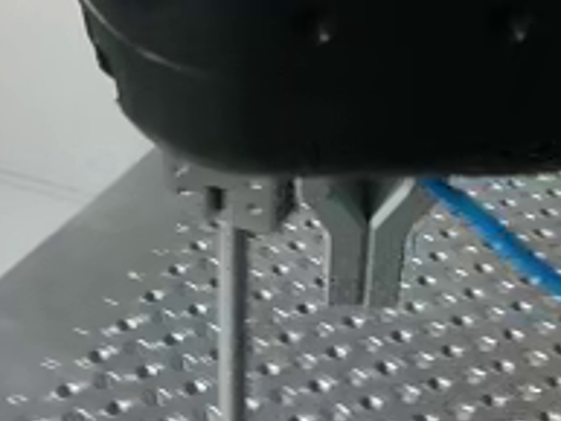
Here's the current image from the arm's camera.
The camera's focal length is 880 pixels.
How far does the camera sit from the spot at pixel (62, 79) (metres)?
Roughly 1.552 metres.
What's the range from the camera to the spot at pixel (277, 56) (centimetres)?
Roughly 8.9 centimetres.
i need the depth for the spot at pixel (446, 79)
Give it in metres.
Roughly 0.091 metres.
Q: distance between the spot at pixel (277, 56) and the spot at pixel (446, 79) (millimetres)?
Roughly 18 millimetres.
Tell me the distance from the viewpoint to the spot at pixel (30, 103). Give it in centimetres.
Roughly 160.4 centimetres.
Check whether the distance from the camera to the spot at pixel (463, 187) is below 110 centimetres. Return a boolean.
True
